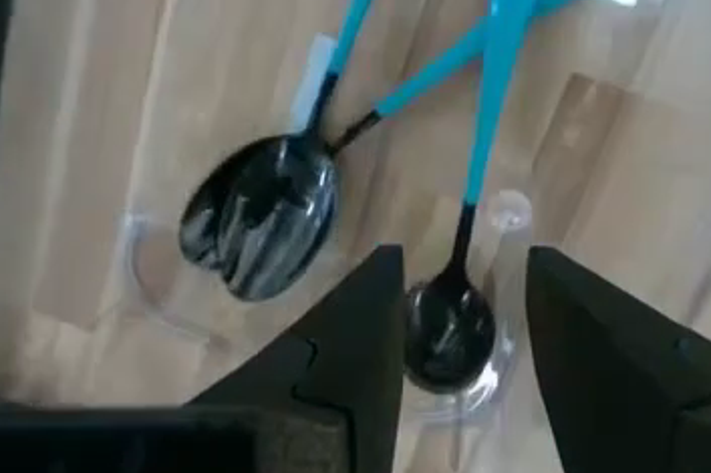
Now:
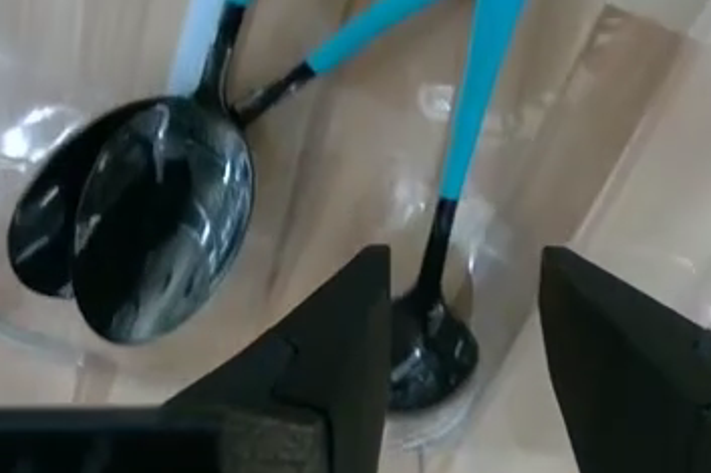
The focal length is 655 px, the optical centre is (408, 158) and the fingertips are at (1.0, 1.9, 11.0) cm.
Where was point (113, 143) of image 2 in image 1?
[248, 166]
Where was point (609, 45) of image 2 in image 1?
[578, 101]
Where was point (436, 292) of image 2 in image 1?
[462, 275]
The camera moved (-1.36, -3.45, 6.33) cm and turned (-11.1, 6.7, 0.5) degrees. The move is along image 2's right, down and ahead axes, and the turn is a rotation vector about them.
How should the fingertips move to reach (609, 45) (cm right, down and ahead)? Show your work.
Match in image 1: (578, 101)
Lens distortion: small
Corrected for the turn = (578, 101) rotated by (11.1, -6.7, -0.5) degrees = (502, -29)
Parallax in x = 502 - 609 = -107 px
Pixels from centre = 502 - 408 = 94 px
Depth = (focal length * move right - pixels from centre * move ahead) / parallax = (655 * (-1.36) - 94 * 6.33) / (-107) = (-890.8 - 595.02) / (-107) = -1485.82 / (-107) = 13.9 cm
Right of the camera = (x - centre x) * depth / focal length = (609 - 408) * 13.9 / 655 = 4.3 cm
Down from the camera = (y - centre y) * depth / focal length = (45 - 158) * 13.9 / 655 = -2.4 cm
Offset = (right, down, depth) - fingertips = (4.3, -2.4, 13.9) - (1.0, 1.9, 11.0) = (3.3, -4.3, 2.9) cm
Between the fingers? no
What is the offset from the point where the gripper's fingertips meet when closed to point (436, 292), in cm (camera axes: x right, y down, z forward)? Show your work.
Match in image 1: (462, 275)
Lens distortion: small
Corrected for the turn = (462, 275) rotated by (11.1, -6.7, -0.5) degrees = (385, 146)
Parallax in y = 146 - 292 = -146 px
Pixels from centre = 146 - 158 = -12 px
Depth = (focal length * move down - pixels from centre * move ahead) / parallax = (655 * (-3.45) - (-12) * 6.33) / (-146) = (-2259.75 - (-75.96)) / (-146) = -2183.79 / (-146) = 15.0 cm
Right of the camera = (x - centre x) * depth / focal length = (436 - 408) * 15.0 / 655 = 0.6 cm
Down from the camera = (y - centre y) * depth / focal length = (292 - 158) * 15.0 / 655 = 3.1 cm
Offset = (right, down, depth) - fingertips = (0.6, 3.1, 15.0) - (1.0, 1.9, 11.0) = (-0.4, 1.2, 4.0) cm
Between the fingers? no
